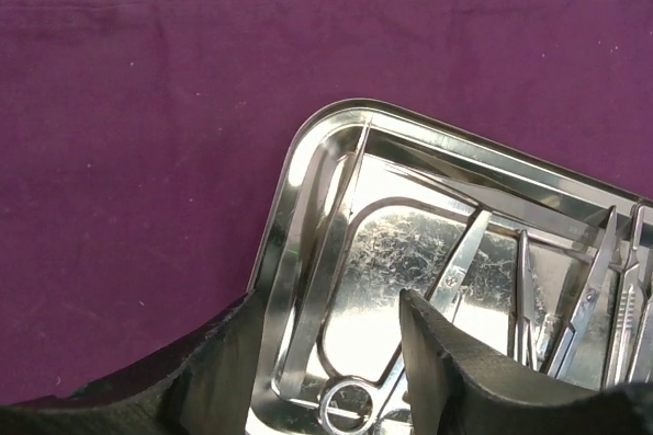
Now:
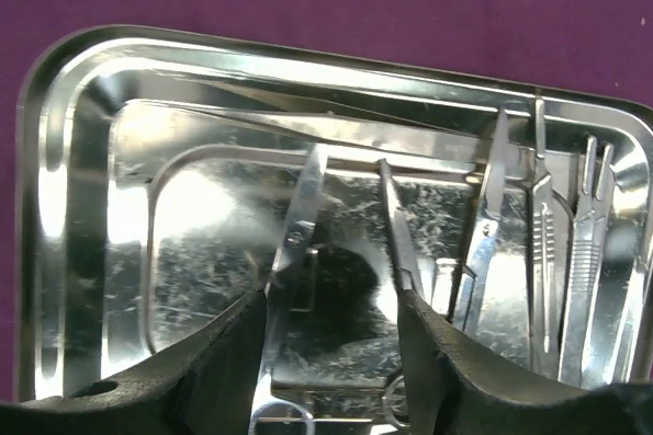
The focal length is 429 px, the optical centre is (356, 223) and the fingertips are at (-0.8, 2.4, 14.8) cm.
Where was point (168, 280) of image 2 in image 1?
[349, 294]
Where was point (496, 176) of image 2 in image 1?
[600, 258]
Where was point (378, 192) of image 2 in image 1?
[514, 254]
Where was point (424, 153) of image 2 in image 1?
[551, 230]
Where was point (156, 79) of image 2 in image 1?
[379, 142]
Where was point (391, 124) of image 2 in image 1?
[533, 205]
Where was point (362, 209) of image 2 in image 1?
[501, 265]
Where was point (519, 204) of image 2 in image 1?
[611, 281]
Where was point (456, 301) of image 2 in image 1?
[556, 348]
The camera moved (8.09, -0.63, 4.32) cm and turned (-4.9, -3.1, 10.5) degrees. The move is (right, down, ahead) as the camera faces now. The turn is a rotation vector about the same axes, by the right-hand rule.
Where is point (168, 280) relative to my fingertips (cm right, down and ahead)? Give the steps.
In image 1: (349, 294)
Lens distortion: small
Without the rotation = (349, 294) rotated by (4.9, 3.1, -10.5) degrees = (382, 255)
Shift in x = 382 − 168 = 214 px
Pixels from centre = 382 − 356 = 26 px
Depth = (focal length × move right − pixels from centre × move ahead) ÷ shift = (429 × 8.09 − 26 × 4.32) ÷ 214 = (3470.61 − 112.32) ÷ 214 = 3358.29 ÷ 214 = 15.7 cm
Right of the camera = (x − centre x) × depth ÷ focal length = (168 − 356) × 15.7 ÷ 429 = -6.9 cm
Down from the camera = (y − centre y) × depth ÷ focal length = (280 − 223) × 15.7 ÷ 429 = 2.1 cm
From the fingertips = (right, down, depth) − fingertips = (-6.9, 2.1, 15.7) − (-0.8, 2.4, 14.8) = (-6.1, -0.3, 0.9) cm
Between the fingers? no
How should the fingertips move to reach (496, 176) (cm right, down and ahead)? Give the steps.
In image 1: (600, 258)
Lens distortion: small
Without the rotation = (600, 258) rotated by (4.9, 3.1, -10.5) degrees = (631, 173)
Shift in x = 631 − 496 = 135 px
Pixels from centre = 631 − 356 = 275 px
Depth = (focal length × move right − pixels from centre × move ahead) ÷ shift = (429 × 8.09 − 275 × 4.32) ÷ 135 = (3470.61 − 1188) ÷ 135 = 2282.61 ÷ 135 = 16.9 cm
Right of the camera = (x − centre x) × depth ÷ focal length = (496 − 356) × 16.9 ÷ 429 = 5.5 cm
Down from the camera = (y − centre y) × depth ÷ focal length = (176 − 223) × 16.9 ÷ 429 = -1.9 cm
From the fingertips = (right, down, depth) − fingertips = (5.5, -1.9, 16.9) − (-0.8, 2.4, 14.8) = (6.3, -4.3, 2.1) cm
Between the fingers? no
